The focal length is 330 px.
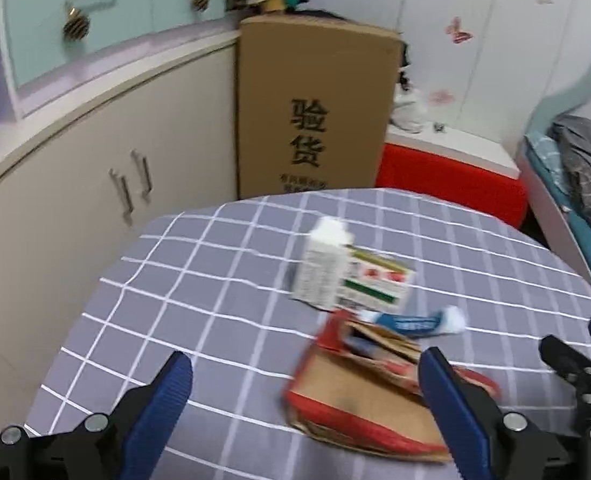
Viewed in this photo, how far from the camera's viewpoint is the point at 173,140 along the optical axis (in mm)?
688

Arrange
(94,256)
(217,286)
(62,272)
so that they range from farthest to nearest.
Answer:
(94,256) → (62,272) → (217,286)

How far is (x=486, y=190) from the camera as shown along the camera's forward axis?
1283 millimetres

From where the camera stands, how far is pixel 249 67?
0.852m

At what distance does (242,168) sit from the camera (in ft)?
3.595

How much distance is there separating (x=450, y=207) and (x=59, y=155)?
52.5 centimetres

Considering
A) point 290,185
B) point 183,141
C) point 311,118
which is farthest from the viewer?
point 290,185

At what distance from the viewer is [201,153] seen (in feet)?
2.762

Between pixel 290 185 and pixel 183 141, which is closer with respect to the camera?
pixel 183 141

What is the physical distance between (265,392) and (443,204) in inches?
11.25

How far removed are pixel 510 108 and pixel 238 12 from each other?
52.10 inches

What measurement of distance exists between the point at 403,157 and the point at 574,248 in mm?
781

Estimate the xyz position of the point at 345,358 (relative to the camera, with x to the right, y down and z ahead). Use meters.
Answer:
(0.027, 0.065, 0.173)

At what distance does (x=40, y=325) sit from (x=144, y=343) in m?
0.340

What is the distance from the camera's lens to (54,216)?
1.291 feet

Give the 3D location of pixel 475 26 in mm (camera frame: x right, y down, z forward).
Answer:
(806, -1004, 1119)

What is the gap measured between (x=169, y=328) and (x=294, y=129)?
84.6cm

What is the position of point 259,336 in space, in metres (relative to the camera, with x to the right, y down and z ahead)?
(-0.024, 0.065, 0.218)

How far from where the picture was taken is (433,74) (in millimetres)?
1336

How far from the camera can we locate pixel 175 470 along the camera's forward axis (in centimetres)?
14.5

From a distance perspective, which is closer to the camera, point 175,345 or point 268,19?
point 175,345

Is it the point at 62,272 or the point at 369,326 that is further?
the point at 62,272

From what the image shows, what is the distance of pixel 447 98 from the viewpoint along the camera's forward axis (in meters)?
1.397
